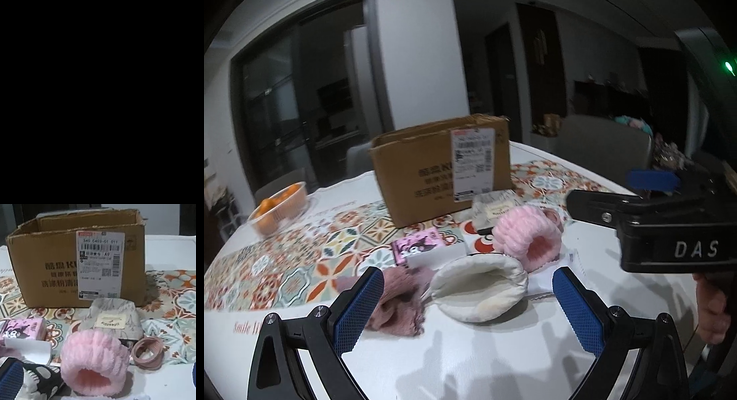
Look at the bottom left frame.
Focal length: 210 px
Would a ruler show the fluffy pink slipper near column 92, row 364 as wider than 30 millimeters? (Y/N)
Y
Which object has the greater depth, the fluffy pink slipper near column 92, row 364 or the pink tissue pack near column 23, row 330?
pink tissue pack
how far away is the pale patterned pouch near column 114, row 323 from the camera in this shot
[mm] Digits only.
322
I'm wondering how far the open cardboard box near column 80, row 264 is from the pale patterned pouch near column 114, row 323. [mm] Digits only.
109
